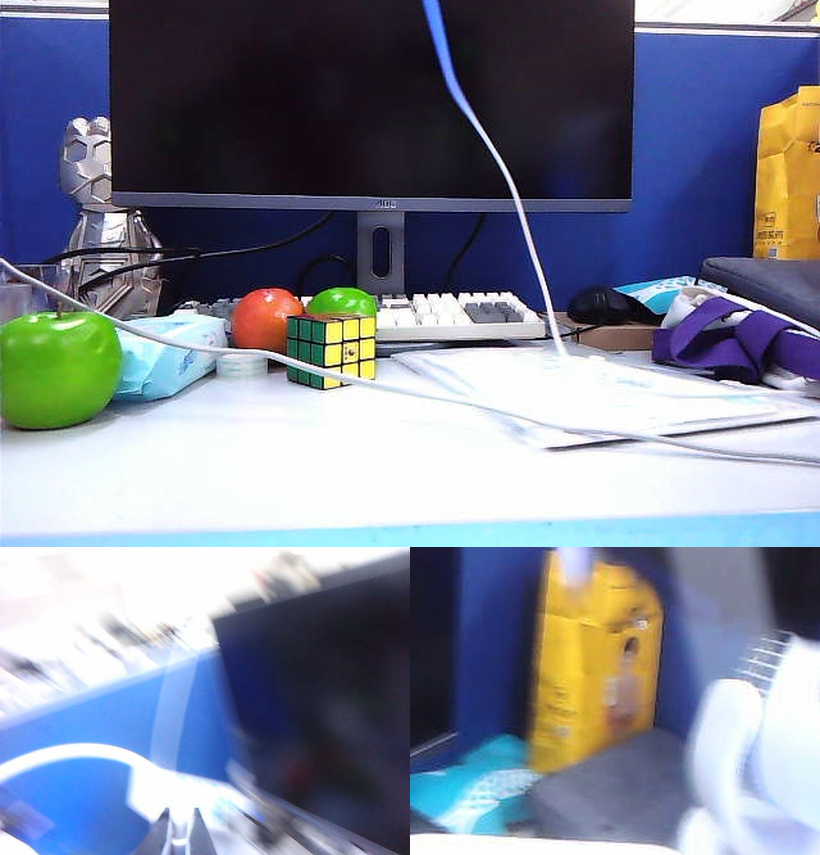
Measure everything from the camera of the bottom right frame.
The yellow bag located at (598, 663): less than 2 metres from camera? Reply YES or NO. YES
I want to know how far point (673, 788) is from the camera. I need it in m. 0.792 metres
For point (744, 736) and point (818, 609), which is farther from the camera? point (744, 736)
how far away is point (445, 815) from the camera in this shot
I need it in m. 0.714 metres
I want to know how far point (506, 803) is from the camera. I need it in m. 0.756 metres
